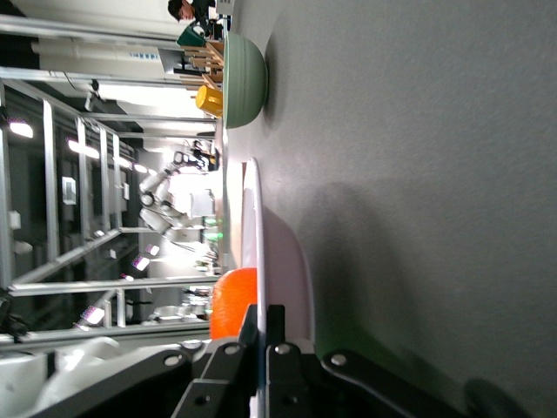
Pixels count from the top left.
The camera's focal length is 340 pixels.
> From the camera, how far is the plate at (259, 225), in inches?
Approx. 6.8 in
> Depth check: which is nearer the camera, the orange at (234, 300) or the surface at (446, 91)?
The surface at (446, 91)
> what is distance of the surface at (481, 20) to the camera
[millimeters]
Approx. 101 mm
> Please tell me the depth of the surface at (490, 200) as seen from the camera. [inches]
Approx. 3.8 in
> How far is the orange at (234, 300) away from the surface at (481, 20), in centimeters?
Approx. 17.4 cm
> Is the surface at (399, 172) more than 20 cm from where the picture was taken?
No
